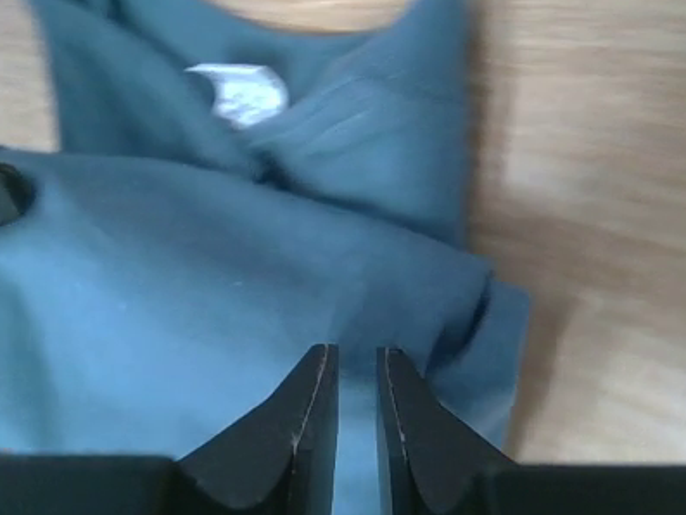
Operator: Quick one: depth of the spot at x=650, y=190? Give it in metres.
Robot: 0.138 metres.
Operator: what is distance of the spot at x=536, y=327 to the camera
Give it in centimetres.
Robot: 16.5 centimetres.
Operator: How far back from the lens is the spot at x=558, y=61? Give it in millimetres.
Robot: 143 millimetres.
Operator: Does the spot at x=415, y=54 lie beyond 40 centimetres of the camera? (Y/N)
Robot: N.
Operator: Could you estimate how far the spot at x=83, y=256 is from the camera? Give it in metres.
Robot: 0.204 metres.
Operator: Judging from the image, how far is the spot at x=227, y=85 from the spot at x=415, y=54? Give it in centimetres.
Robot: 6.7 centimetres.
